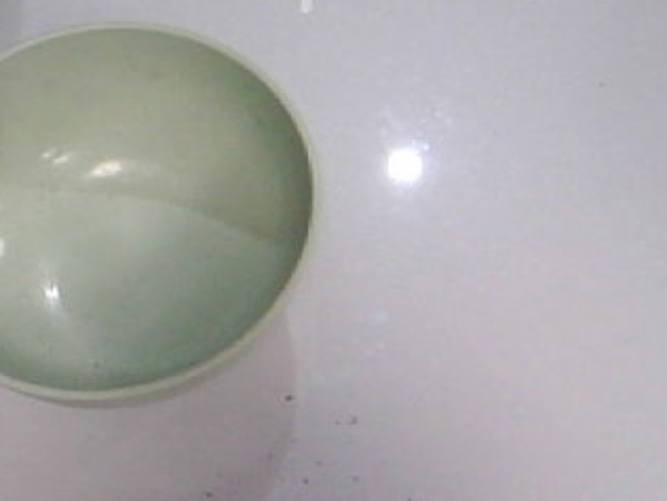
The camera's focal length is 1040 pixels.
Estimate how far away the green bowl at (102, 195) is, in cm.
34.0
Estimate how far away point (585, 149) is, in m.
0.396
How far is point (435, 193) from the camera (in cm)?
38.9
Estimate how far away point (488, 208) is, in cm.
38.6
